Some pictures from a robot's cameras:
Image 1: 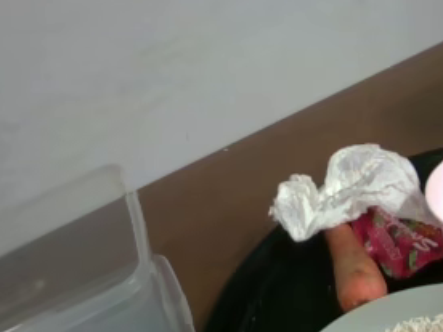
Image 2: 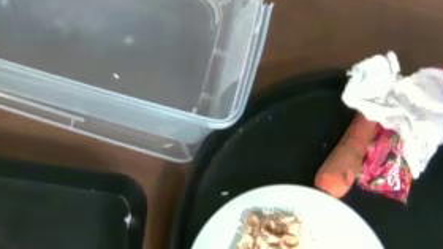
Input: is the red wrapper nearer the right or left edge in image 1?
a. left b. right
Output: b
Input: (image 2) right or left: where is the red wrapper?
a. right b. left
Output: a
